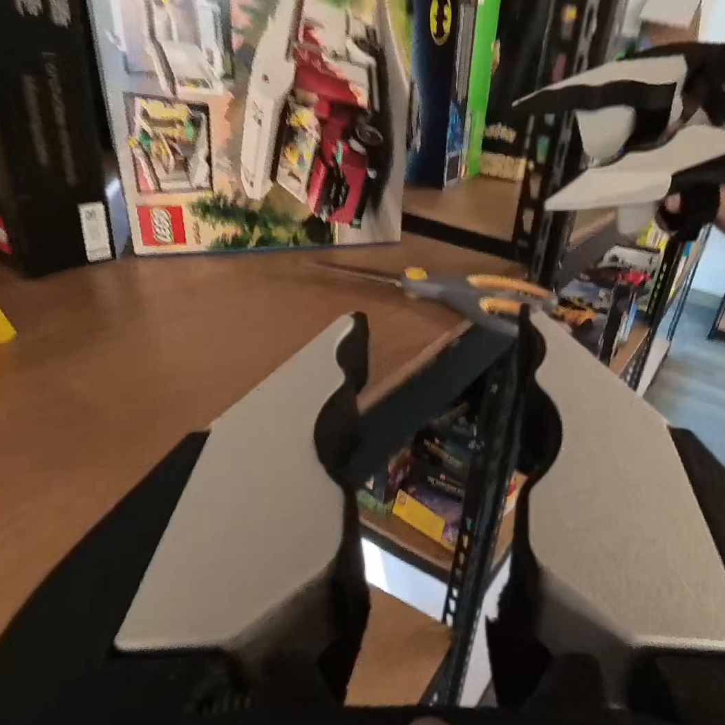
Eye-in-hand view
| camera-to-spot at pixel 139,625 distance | 0.07 m. |
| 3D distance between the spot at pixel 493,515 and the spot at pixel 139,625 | 0.60 m. |
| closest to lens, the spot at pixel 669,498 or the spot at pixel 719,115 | The spot at pixel 669,498. |
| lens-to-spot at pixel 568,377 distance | 0.10 m. |
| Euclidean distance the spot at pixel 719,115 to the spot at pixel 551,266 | 0.24 m. |
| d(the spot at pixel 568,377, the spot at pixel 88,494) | 0.20 m. |
